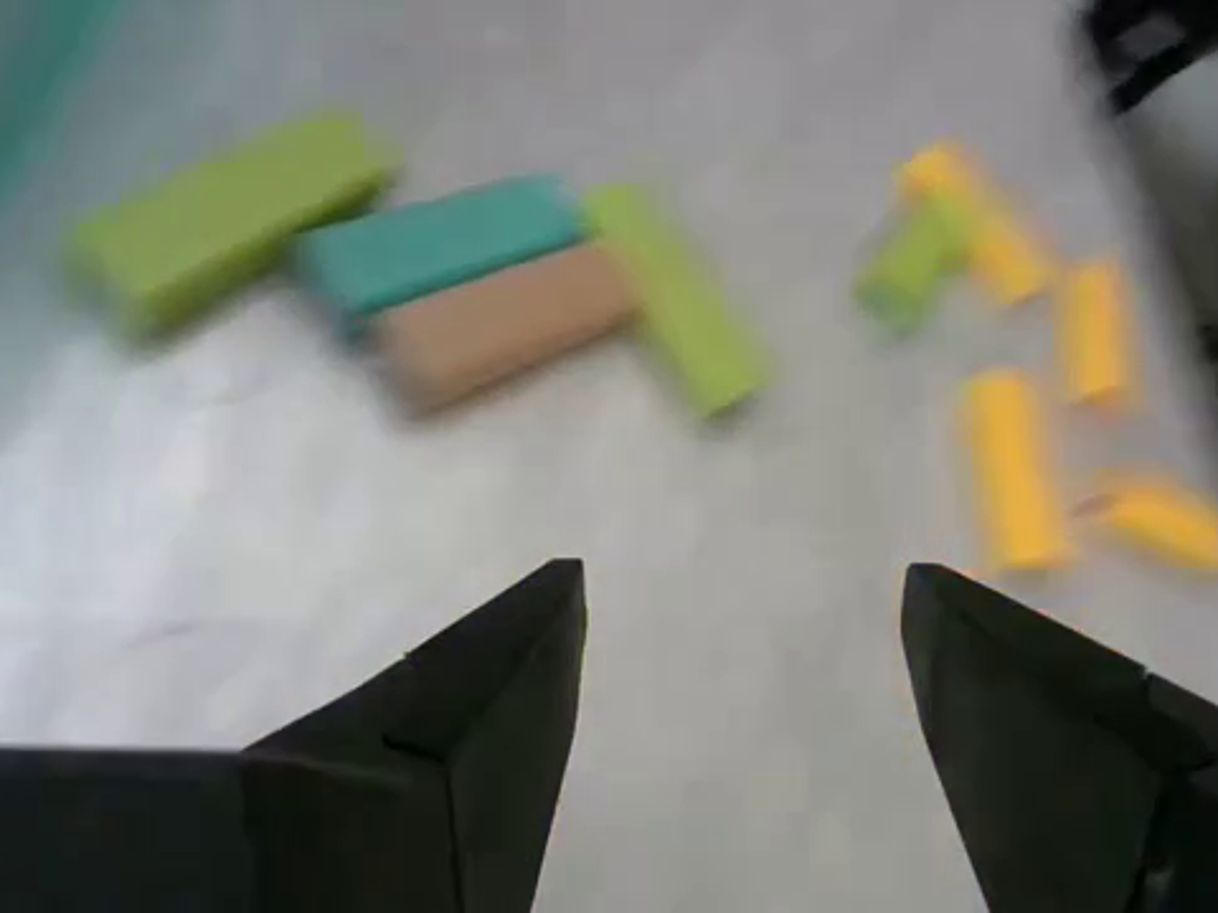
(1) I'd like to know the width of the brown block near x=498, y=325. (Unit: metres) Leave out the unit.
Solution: 0.026
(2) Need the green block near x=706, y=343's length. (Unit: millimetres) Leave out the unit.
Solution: 79
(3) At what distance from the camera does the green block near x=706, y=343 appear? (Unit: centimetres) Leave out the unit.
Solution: 24.5
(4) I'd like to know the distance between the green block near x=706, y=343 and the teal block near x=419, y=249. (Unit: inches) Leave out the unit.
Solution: 3.4
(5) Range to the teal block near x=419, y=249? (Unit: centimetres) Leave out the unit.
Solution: 20.9
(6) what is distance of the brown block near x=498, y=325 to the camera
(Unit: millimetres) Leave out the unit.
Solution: 212
